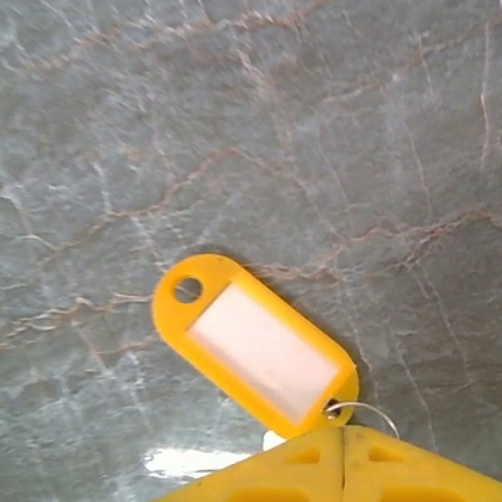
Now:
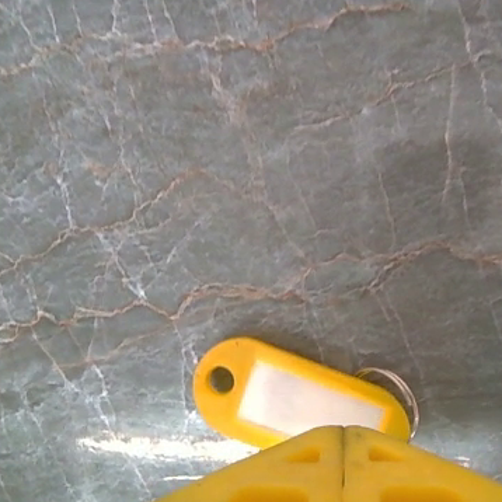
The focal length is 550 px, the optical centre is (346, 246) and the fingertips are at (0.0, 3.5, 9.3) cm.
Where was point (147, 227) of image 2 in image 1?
[180, 209]
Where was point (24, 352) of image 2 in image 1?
[64, 339]
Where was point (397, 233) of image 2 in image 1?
[433, 204]
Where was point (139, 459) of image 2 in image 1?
[174, 449]
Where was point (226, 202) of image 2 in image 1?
[256, 180]
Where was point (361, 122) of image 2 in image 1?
[391, 89]
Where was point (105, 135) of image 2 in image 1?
[140, 119]
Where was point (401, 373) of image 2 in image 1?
[442, 356]
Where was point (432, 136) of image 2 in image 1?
[467, 99]
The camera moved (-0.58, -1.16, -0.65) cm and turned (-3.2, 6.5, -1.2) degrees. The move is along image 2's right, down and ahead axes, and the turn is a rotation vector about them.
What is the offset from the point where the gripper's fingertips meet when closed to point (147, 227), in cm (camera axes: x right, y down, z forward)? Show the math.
Match in image 1: (180, 209)
Lens distortion: small
Corrected for the turn = (180, 209) rotated by (3.2, -6.5, 1.2) degrees = (109, 171)
Disparity in y = 171 - 227 = -56 px
Pixels from centre = 171 - 246 = -75 px
Depth = (focal length · move down - pixels from centre · move ahead) / disparity = (550 · (-1.16) - (-75) · (-0.65)) / (-56) = (-638 - 48.75) / (-56) = -686.75 / (-56) = 12.3 cm
Right of the camera = (x - centre x) · depth / focal length = (147 - 346) · 12.3 / 550 = -4.5 cm
Down from the camera = (y - centre y) · depth / focal length = (227 - 246) · 12.3 / 550 = -0.4 cm
Offset = (right, down, depth) - fingertips = (-4.5, -0.4, 12.3) - (0.0, 3.5, 9.3) = (-4.5, -3.9, 3.0) cm
If I closed now, would that point be between the fingertips? no
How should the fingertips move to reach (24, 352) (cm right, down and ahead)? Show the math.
Match in image 1: (64, 339)
Lens distortion: small
Corrected for the turn = (64, 339) rotated by (3.2, -6.5, 1.2) degrees = (-19, 306)
Disparity in y = 306 - 352 = -46 px
Pixels from centre = 306 - 246 = 60 px
Depth = (focal length · move down - pixels from centre · move ahead) / disparity = (550 · (-1.16) - 60 · (-0.65)) / (-46) = (-638 - (-39)) / (-46) = -599 / (-46) = 13.0 cm
Right of the camera = (x - centre x) · depth / focal length = (24 - 346) · 13.0 / 550 = -7.6 cm
Down from the camera = (y - centre y) · depth / focal length = (352 - 246) · 13.0 / 550 = 2.5 cm
Offset = (right, down, depth) - fingertips = (-7.6, 2.5, 13.0) - (0.0, 3.5, 9.3) = (-7.6, -1.0, 3.7) cm
If I closed now, would that point be between the fingertips? no
